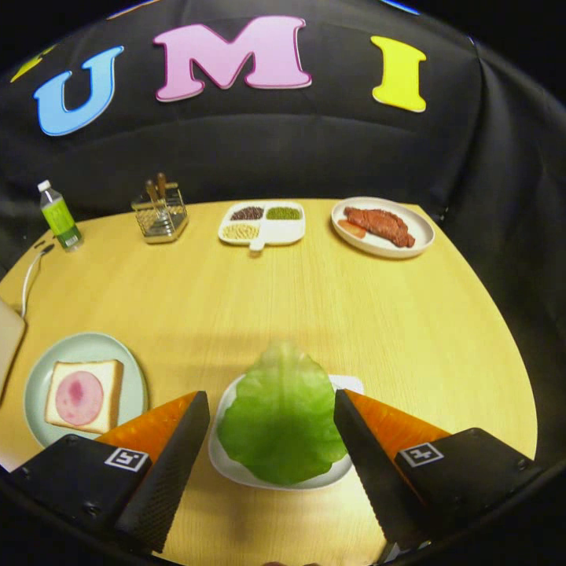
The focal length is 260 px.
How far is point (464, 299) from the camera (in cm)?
32.2
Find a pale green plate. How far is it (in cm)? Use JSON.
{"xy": [90, 347], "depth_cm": 27.4}
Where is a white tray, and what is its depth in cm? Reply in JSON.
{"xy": [282, 233], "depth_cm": 45.1}
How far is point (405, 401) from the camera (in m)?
0.224
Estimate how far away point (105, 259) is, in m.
0.461
